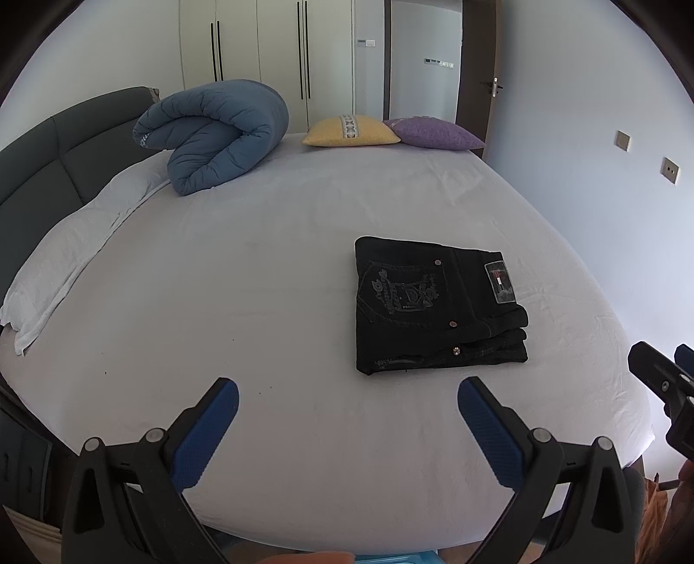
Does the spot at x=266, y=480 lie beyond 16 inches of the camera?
no

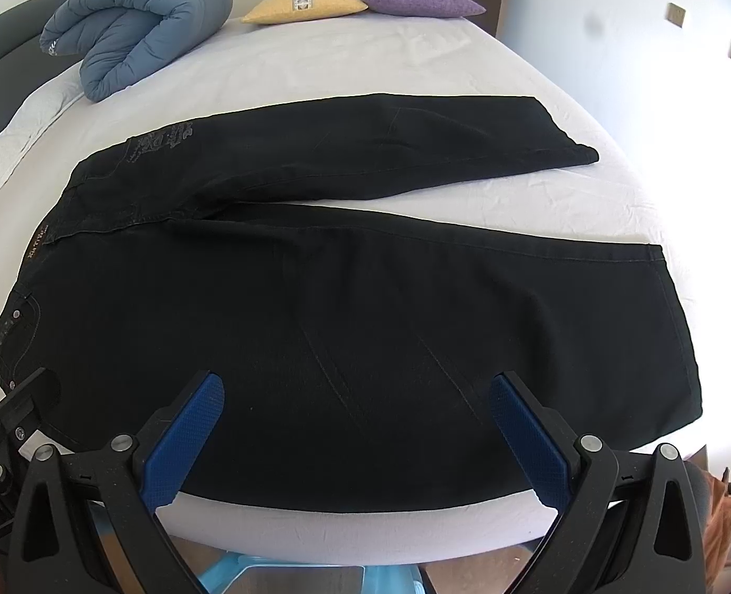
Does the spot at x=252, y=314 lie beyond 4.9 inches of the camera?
yes

